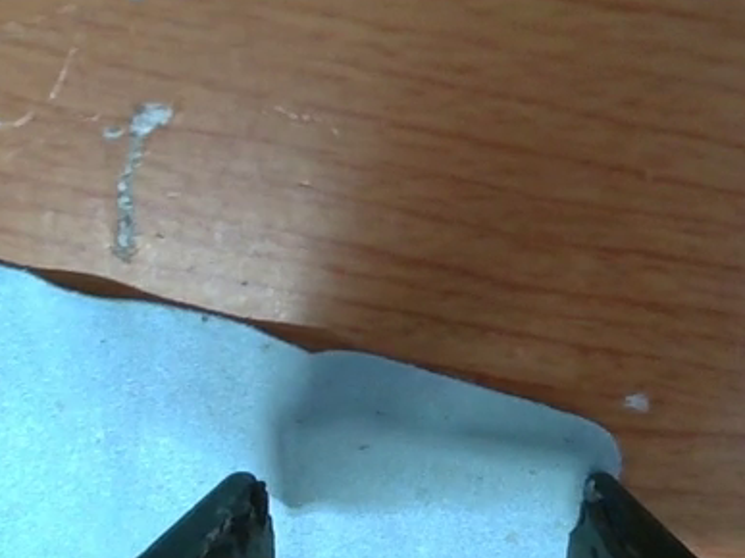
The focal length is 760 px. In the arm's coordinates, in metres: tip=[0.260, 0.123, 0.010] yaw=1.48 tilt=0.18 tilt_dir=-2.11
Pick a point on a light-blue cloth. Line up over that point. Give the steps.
Light-blue cloth: pixel (6, 430)
Going straight down, the gripper lands at: (424, 487)
Offset right in the image ≈ -0.059 m
Offset up in the image ≈ 0.003 m
Image right, in the arm's axes = (cos(yaw), sin(yaw)) = (cos(1.48), sin(1.48)) = (0.091, 0.996)
Image up, in the arm's axes = (-sin(yaw), cos(yaw)) = (-0.996, 0.091)
Move = offset right × image right + offset up × image up = -0.059 × (0.091, 0.996) + 0.003 × (-0.996, 0.091) = (-0.008, -0.058) m
New position = tip + move = (0.260, 0.123) + (-0.008, -0.058) = (0.252, 0.065) m
Length of the move = √((-0.008)² + (-0.058)²) = 0.059 m
Lined up already (within 0.02 m)? 0.059 ≥ 0.02, so no
